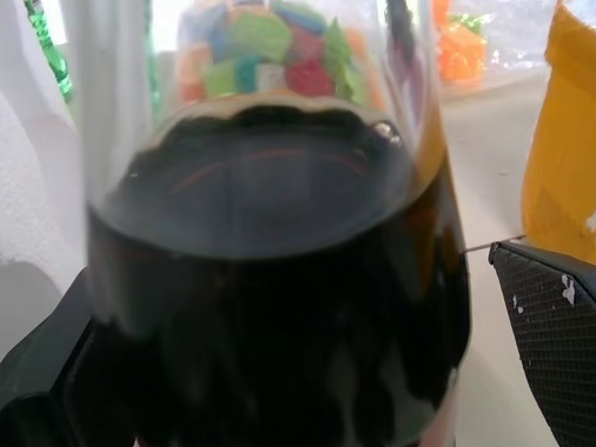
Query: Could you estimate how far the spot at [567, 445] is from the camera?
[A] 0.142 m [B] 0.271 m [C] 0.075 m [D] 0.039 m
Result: [C]
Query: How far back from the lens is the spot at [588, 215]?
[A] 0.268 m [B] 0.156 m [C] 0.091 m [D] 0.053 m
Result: [B]
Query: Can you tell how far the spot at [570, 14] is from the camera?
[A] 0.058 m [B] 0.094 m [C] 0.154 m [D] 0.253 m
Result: [C]
